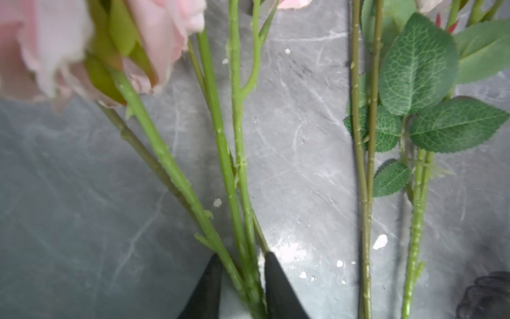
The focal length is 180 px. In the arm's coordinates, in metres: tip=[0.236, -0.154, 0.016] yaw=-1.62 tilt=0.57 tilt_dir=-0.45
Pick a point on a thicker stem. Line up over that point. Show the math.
Thicker stem: at (355, 37)
Spot straight below the gripper: (243, 264)
Offset right in the image ~ 0.077 m
Offset up in the image ~ 0.129 m
Image right, in the arm's axes = (cos(yaw), sin(yaw)) = (cos(-1.62), sin(-1.62)) = (-0.049, -0.999)
Image up, in the arm's axes = (-sin(yaw), cos(yaw)) = (0.999, -0.049)
Move = offset right * image right + offset up * image up = 0.077 * (-0.049, -0.999) + 0.129 * (0.999, -0.049) = (0.125, -0.083) m
New position = tip + move = (0.236, -0.154) + (0.125, -0.083) = (0.361, -0.237) m
Distance to move = sqrt(0.125**2 + (-0.083)**2) = 0.150 m
Already lined up (within 0.02 m)? 0.150 >= 0.02, so no
